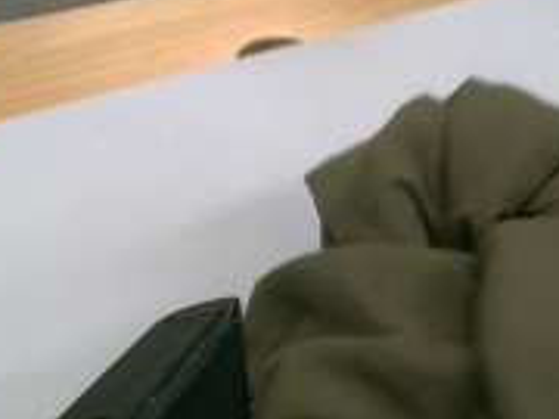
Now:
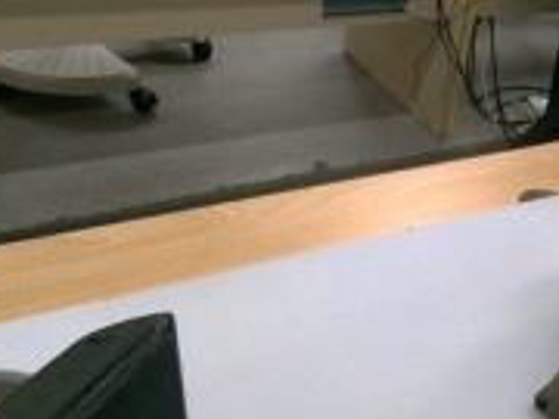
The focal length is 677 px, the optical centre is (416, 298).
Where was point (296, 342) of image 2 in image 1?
out of view
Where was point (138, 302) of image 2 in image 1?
out of view
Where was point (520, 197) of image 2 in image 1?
[238, 51]
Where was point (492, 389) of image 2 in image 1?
out of view
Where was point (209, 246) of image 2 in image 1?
out of view
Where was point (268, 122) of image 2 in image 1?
out of view
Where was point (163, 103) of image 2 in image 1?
out of view
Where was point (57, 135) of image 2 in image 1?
out of view
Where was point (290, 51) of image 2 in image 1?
out of view
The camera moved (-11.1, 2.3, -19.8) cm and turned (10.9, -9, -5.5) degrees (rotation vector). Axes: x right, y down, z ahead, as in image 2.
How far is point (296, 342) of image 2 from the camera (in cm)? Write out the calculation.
Same point in image 1: out of view, so can't triangulate
Depth ≈ 38.3 cm
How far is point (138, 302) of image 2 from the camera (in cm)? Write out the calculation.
Same point in image 1: out of view, so can't triangulate
Depth ≈ 38.6 cm
